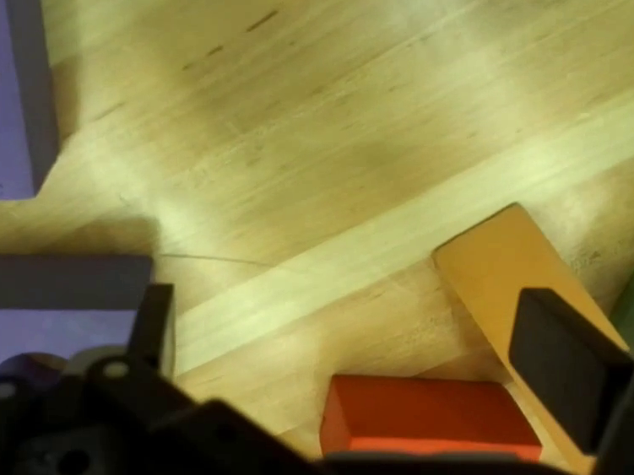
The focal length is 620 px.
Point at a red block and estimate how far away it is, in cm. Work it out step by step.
Position in the image: (390, 415)
Edge pixels: (324, 414), (525, 420)
Apparent size = √((525 - 324)² + (420 - 414)²) = 201 px
True size ≈ 8.0 cm
Depth = focal length × true size / apparent size = 620 × 8.0 / 201 = 24.7 cm
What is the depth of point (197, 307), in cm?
25.0
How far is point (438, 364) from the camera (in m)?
0.264
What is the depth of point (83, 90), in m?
0.209
